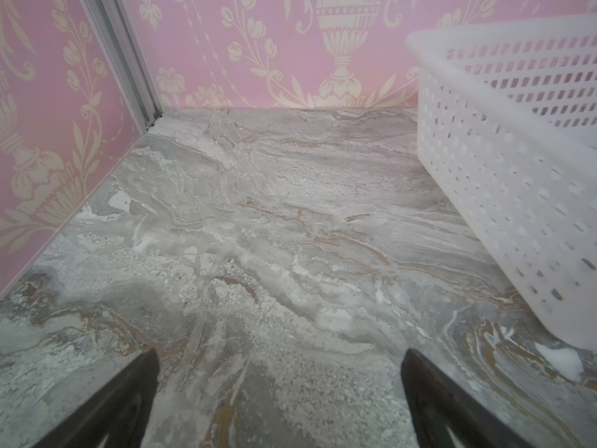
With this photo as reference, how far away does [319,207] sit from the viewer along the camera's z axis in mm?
240

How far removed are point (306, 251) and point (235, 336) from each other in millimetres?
81

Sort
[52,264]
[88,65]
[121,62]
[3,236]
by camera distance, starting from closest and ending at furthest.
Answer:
[52,264]
[3,236]
[88,65]
[121,62]

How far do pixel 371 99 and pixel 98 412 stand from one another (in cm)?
44.1

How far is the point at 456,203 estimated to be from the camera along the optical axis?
0.225m

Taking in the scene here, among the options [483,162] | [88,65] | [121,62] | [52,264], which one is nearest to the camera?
[483,162]

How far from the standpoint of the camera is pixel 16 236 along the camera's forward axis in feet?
0.785

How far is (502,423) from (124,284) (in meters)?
0.219

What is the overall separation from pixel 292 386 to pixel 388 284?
9.3 centimetres

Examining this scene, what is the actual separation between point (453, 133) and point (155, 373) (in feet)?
0.752

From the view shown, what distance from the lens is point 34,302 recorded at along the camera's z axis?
0.568ft

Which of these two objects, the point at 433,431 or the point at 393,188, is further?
the point at 393,188

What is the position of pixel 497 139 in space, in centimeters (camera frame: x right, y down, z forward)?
(11.3, -4.5, 15.2)

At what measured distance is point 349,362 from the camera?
154 millimetres

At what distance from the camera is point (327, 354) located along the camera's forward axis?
0.157m

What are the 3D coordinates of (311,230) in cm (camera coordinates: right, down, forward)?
(1.1, 0.5, 22.1)

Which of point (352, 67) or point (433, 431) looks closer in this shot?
point (433, 431)

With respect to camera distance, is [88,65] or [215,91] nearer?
[88,65]

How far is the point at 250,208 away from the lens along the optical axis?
238 millimetres

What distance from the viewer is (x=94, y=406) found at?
6.3cm

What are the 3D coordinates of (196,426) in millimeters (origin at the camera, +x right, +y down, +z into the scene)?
(-55, 101, 132)

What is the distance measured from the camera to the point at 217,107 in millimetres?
392

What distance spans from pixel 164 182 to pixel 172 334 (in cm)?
16.4
